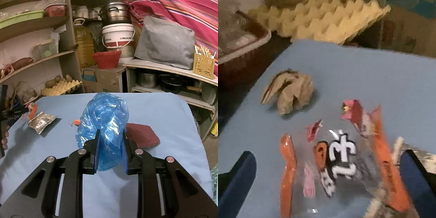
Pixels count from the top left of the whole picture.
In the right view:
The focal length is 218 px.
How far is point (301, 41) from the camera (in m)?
0.33
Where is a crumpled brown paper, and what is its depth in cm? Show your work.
Pixel: (292, 92)
Edge pixels: (278, 113), (298, 72)
Size in the image = sqrt((298 - 278)^2 + (113 - 72)^2) = 46 px
True size ≈ 4.6 cm
Depth = focal length * true size / size in the image = 218 * 4.6 / 46 = 21.8 cm
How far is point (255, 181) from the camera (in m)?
0.17
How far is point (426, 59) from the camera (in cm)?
27.8
